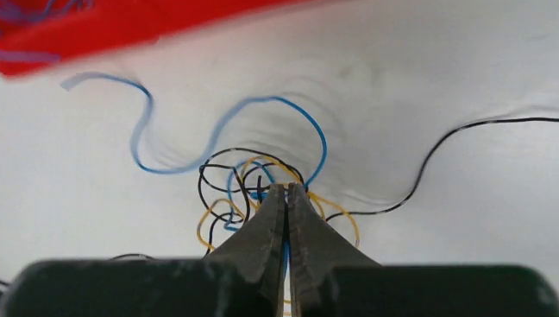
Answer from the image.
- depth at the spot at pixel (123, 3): 0.172 meters
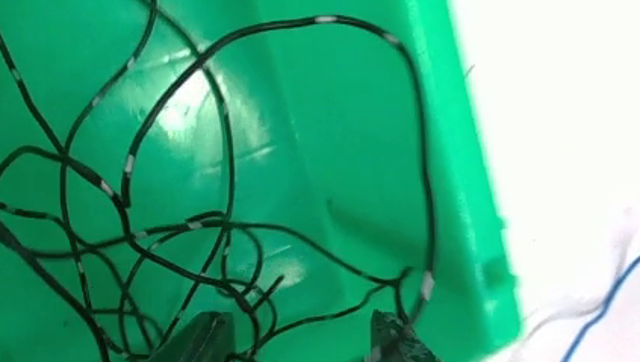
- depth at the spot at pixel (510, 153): 0.225 meters
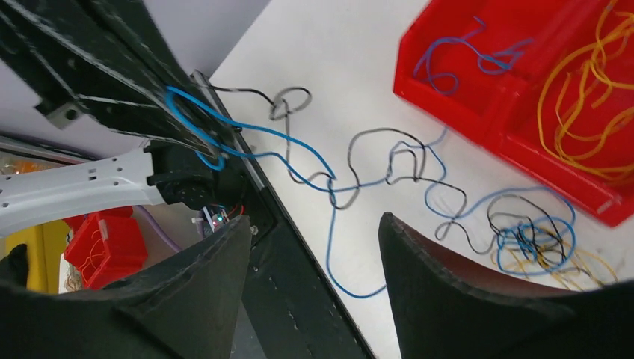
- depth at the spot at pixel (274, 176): 0.495 meters
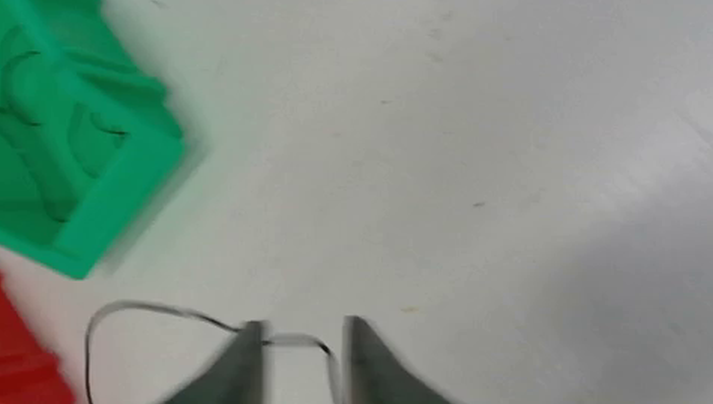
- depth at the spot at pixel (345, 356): 0.340 meters
